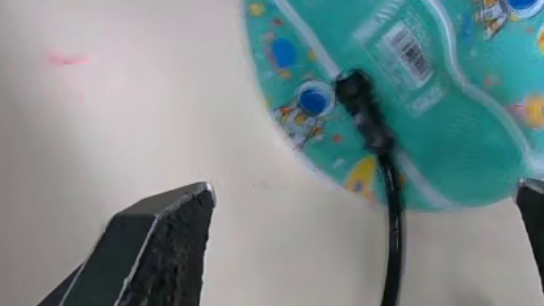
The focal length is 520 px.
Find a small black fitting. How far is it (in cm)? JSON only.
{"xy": [355, 89], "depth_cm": 23.0}
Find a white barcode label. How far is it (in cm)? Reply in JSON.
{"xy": [398, 38], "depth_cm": 23.1}
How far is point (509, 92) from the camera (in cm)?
19.3
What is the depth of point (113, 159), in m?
0.261
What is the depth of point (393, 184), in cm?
22.7
